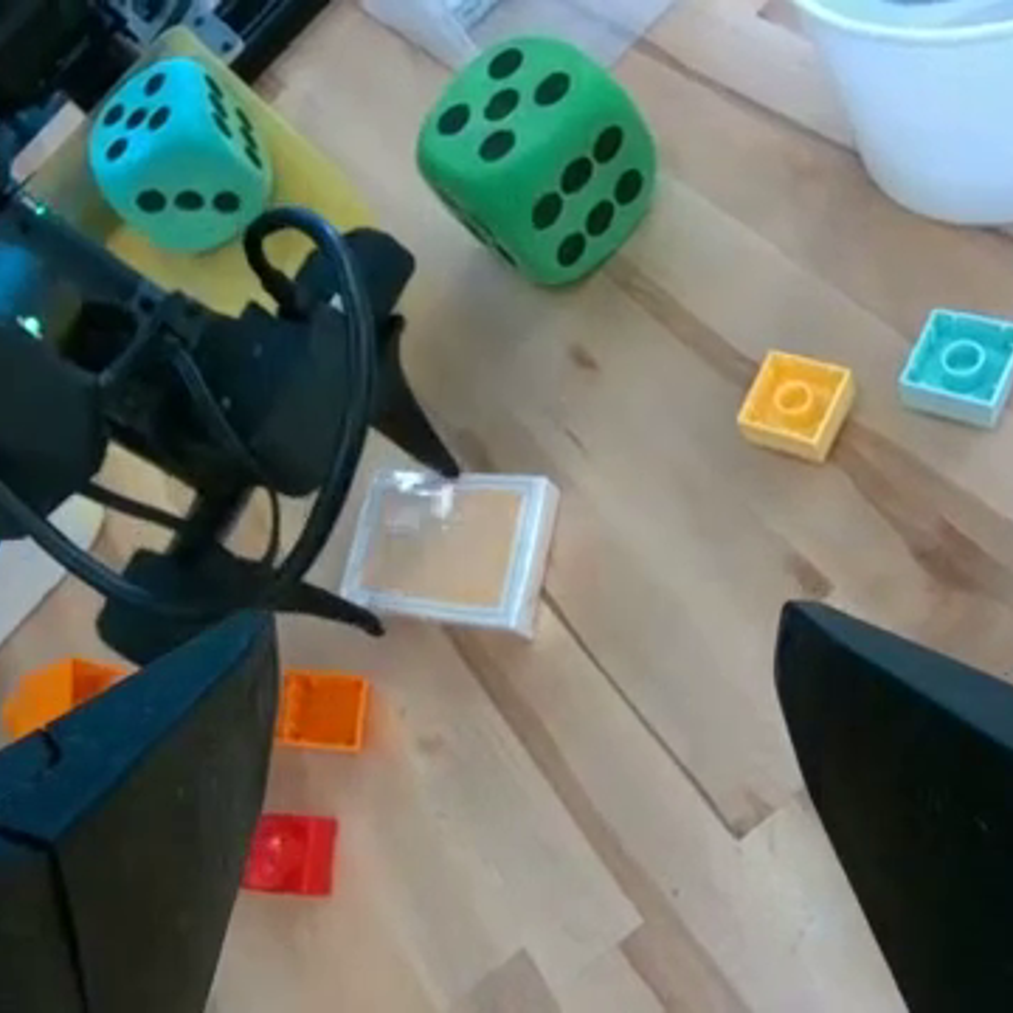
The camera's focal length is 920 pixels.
Q: Which of the two, the yellow block at (797, 398) or the green die at (536, 156), is longer in real life?
A: The green die.
Q: Suppose the yellow block at (797, 398) doesn't move. Would the teal die at (178, 164) have to travel farther from the camera or closer to the camera to reach it?
A: Closer.
Q: To get to the yellow block at (797, 398) in this view, which way must the teal die at (178, 164) slide, left or right?
A: Right.
